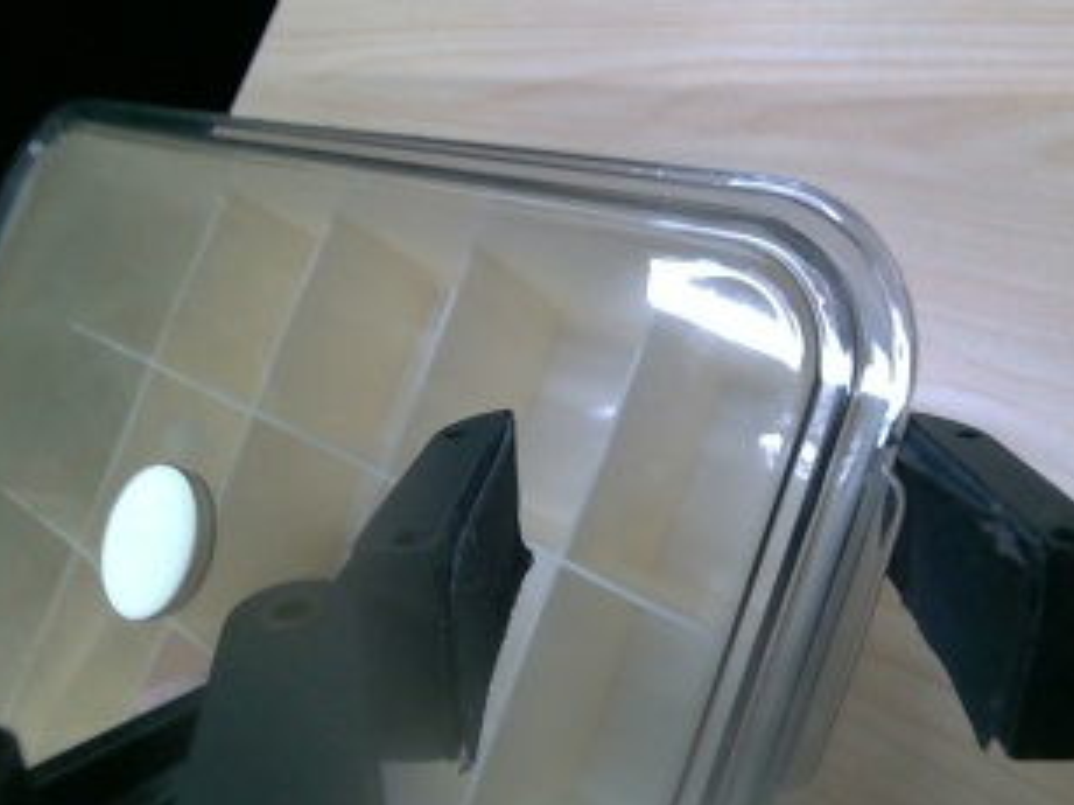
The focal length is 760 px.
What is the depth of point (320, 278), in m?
0.224
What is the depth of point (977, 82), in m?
0.195
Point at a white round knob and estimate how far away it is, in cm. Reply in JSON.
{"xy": [159, 530], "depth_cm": 17.3}
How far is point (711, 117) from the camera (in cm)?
22.9
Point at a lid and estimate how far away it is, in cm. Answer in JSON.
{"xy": [271, 292], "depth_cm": 24.5}
